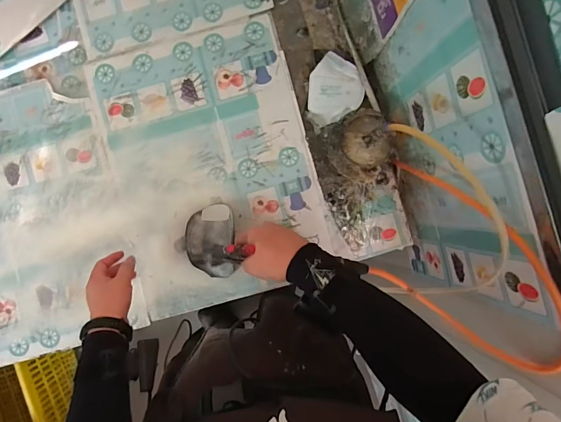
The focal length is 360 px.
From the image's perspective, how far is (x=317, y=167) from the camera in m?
0.727

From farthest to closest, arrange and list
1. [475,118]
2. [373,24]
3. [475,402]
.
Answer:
[373,24]
[475,118]
[475,402]

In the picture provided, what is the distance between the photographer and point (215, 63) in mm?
731

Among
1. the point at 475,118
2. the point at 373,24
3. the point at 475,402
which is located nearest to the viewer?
the point at 475,402

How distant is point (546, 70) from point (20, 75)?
88.8 centimetres

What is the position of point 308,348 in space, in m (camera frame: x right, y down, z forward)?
(0.038, 0.187, 0.484)

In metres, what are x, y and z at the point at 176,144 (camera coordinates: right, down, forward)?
(-0.212, -0.135, 0.724)

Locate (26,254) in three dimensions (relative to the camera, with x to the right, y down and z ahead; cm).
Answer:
(-51.5, 8.7, 69.6)

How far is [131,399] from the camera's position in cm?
46.4

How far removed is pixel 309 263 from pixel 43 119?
0.634 metres

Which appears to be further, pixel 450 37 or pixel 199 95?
pixel 199 95

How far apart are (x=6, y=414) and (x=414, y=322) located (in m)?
1.790

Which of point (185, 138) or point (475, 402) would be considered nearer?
point (475, 402)

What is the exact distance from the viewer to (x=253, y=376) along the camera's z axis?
1.360ft

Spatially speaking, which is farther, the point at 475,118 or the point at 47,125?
the point at 47,125

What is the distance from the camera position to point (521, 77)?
39.3cm

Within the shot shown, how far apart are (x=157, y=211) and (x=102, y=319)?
0.269 m

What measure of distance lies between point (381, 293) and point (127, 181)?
1.765 ft

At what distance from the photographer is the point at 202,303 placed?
708 millimetres

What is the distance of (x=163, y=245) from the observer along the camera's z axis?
0.710 m

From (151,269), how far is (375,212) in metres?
0.465

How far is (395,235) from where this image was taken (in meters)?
0.732

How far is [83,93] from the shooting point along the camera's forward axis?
72.3 centimetres
